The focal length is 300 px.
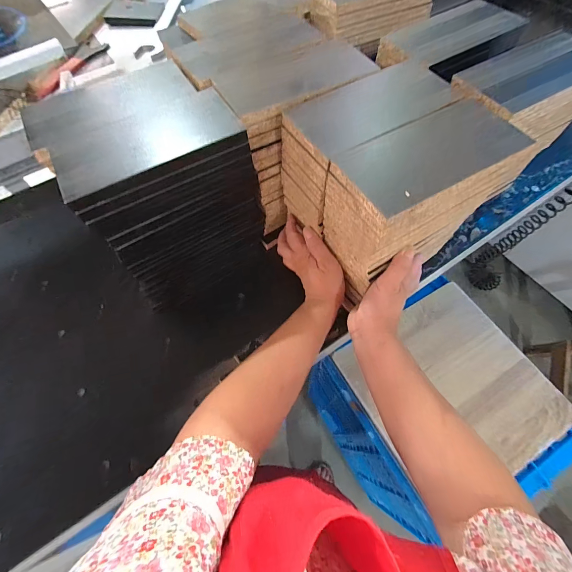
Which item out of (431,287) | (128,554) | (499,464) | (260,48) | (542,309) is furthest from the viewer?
(542,309)

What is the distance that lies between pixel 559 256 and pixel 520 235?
0.227 meters

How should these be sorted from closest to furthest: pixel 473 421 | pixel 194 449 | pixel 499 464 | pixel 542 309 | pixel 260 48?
pixel 194 449 → pixel 499 464 → pixel 260 48 → pixel 473 421 → pixel 542 309

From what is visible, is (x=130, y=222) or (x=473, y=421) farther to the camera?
(x=473, y=421)

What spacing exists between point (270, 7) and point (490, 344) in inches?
30.52

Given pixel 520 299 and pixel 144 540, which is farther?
pixel 520 299

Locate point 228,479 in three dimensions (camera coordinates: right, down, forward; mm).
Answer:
(-47, 157, 251)

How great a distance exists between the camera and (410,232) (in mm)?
324

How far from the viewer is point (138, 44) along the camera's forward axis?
2.070ft

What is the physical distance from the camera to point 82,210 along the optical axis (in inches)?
11.60

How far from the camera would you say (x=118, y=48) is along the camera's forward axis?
628 millimetres

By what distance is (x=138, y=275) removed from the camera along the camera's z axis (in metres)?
0.404

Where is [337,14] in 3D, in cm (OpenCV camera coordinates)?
(8.0, -42.3, 45.5)

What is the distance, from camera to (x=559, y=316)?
147.9 cm

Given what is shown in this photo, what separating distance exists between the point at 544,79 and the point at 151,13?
2.587ft

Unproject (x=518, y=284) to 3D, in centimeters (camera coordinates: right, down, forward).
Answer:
(118.8, -1.1, 154.2)

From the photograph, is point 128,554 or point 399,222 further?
point 399,222

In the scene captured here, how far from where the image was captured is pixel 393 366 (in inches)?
13.40

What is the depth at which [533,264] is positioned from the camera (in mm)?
1453

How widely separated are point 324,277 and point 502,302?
158.4 centimetres

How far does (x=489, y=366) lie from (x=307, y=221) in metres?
0.560

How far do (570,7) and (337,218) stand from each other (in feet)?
4.193

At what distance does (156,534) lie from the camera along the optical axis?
0.192m
